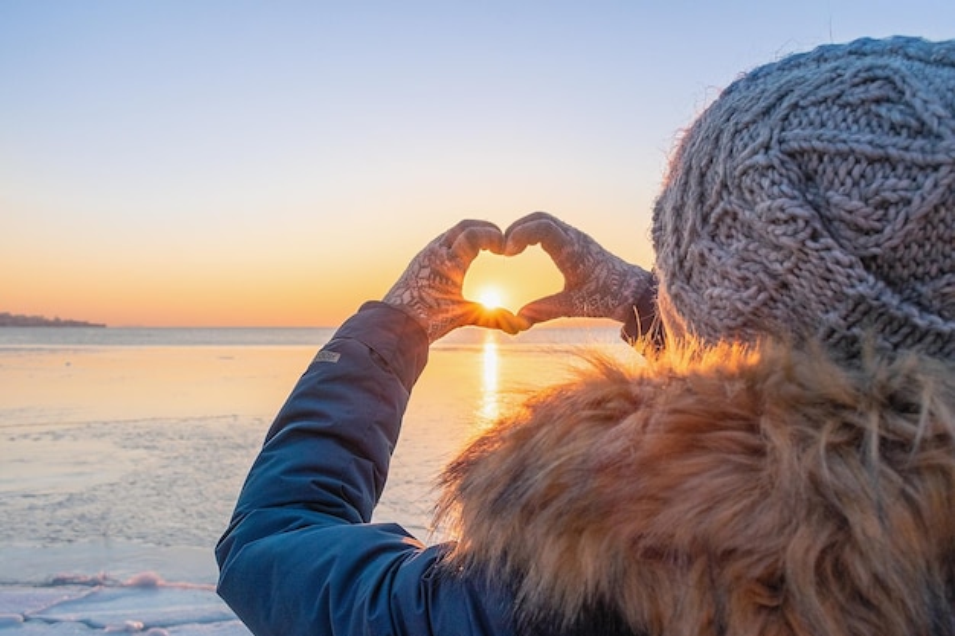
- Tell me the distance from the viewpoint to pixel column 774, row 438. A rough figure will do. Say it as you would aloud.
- Sixty-seven centimetres
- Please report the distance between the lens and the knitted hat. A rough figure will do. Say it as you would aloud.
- Seventy-four centimetres
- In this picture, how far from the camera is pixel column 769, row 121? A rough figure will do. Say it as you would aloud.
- Seventy-six centimetres
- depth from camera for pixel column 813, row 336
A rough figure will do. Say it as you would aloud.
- Seventy-three centimetres
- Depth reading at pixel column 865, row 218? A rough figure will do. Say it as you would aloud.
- Seventy-two centimetres
